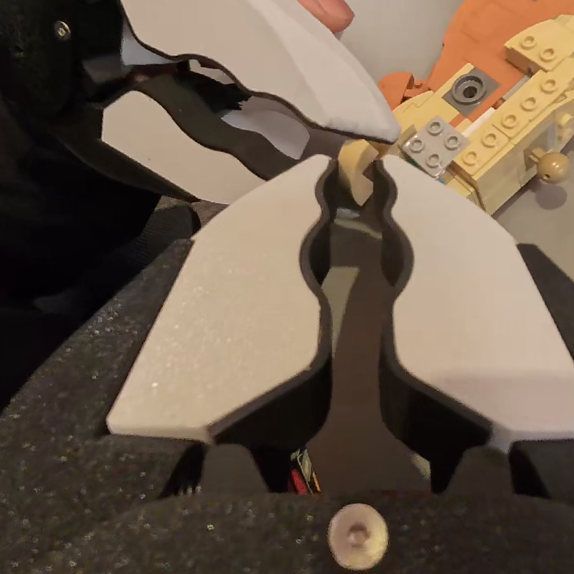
Query: How far is pixel <469, 283> from where the picture was taken? I need it in millimeters.
Result: About 84 millimeters.
Query: Who's closer to the camera, pixel <527, 487> or pixel <100, 237>?
Result: Pixel <527, 487>.
Query: Pixel <505, 433> is how far from the camera? I need it in millimeters.
Result: About 64 millimeters.
Query: How far from the camera would you say pixel <84, 107> is? I need it in millimeters.
Result: About 169 millimeters.
